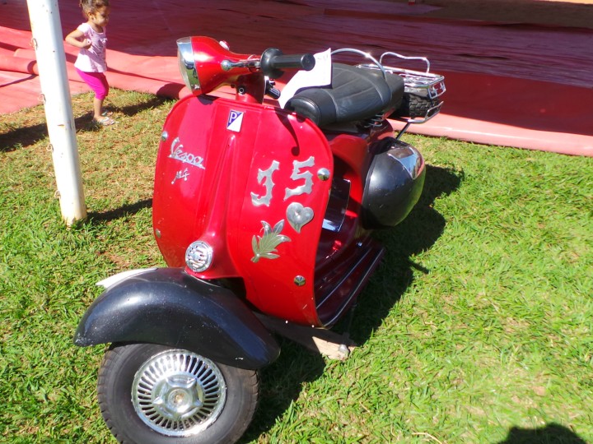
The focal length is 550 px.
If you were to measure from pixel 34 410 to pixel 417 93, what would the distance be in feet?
7.50

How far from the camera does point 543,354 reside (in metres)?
2.41

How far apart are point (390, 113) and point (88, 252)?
1.76 meters

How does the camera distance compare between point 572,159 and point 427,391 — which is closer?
point 427,391

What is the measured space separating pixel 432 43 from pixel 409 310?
462 cm

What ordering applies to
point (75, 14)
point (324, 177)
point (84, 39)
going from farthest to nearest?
point (75, 14) → point (84, 39) → point (324, 177)

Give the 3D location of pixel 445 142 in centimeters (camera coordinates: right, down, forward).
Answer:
(113, -60, 423)

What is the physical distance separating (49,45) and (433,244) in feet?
7.47

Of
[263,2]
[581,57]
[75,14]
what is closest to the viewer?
[581,57]

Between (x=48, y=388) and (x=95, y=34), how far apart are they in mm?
3159

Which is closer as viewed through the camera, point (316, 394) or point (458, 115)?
point (316, 394)

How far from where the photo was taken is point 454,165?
12.8 ft

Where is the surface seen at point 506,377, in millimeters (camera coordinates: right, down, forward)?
(867, 644, 2308)

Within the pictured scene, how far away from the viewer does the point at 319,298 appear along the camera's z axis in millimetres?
2269

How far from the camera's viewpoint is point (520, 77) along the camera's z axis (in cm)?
488

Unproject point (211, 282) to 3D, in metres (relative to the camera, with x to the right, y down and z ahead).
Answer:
(-0.30, 0.22, 1.96)

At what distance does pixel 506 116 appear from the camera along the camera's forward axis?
4403 mm

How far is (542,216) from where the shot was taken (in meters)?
3.34

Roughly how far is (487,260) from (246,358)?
1694mm

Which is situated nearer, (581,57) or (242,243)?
(242,243)

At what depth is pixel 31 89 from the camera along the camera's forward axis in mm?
5184

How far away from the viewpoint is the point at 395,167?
8.49 feet

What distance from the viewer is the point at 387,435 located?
6.78 ft
